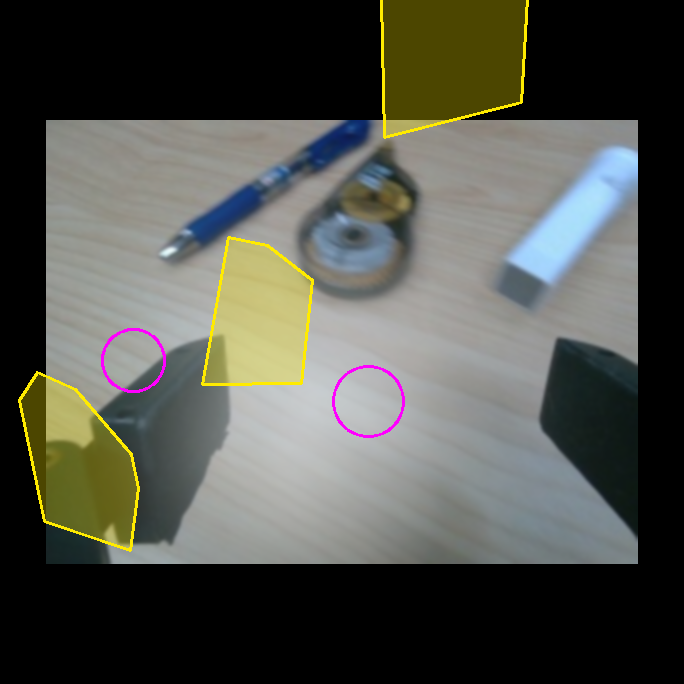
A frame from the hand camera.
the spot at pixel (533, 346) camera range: 15 cm
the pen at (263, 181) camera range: 19 cm
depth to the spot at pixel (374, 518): 12 cm
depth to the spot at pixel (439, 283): 17 cm
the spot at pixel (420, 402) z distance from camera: 14 cm
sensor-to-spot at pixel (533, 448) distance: 13 cm
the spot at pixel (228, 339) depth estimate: 16 cm
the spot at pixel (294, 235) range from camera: 19 cm
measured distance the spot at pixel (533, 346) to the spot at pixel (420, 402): 5 cm
